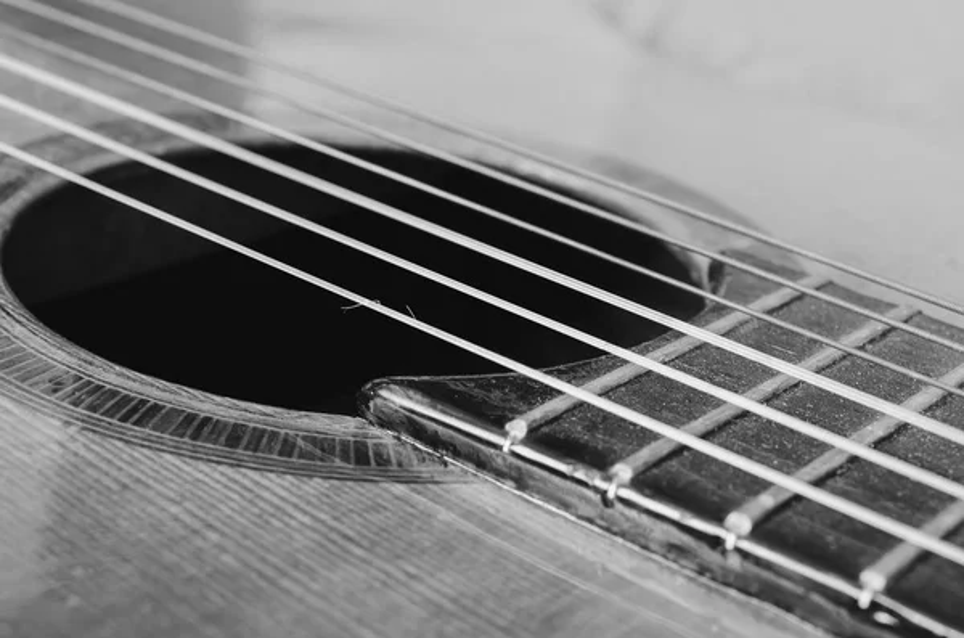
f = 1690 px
the fret wire at 661,357 depth (from camera):
228 mm
point 265,484 z-depth:
207 mm
3D distance between the fret wire at 661,357 and point 484,433:
32 mm
